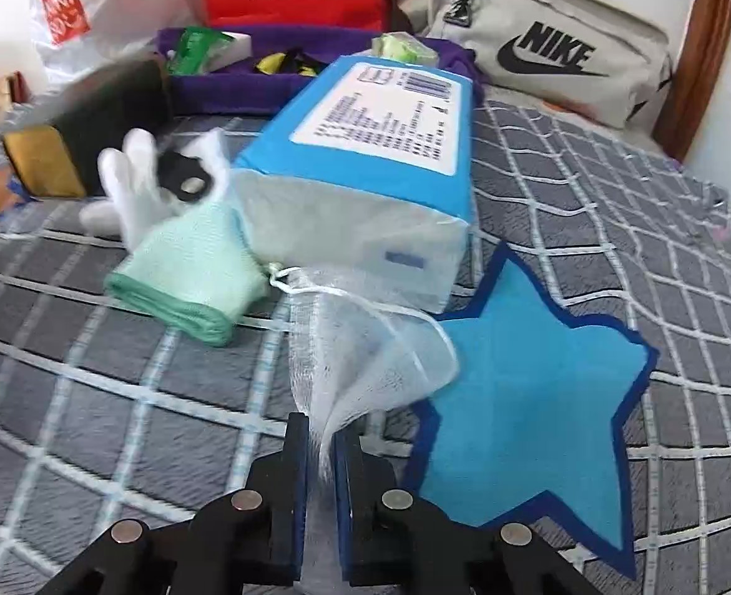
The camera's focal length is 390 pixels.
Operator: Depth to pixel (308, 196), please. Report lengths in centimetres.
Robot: Estimated at 13.3 cm.
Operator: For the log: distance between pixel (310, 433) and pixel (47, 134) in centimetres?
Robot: 23.2 cm
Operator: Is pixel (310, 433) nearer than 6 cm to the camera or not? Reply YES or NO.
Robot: NO.
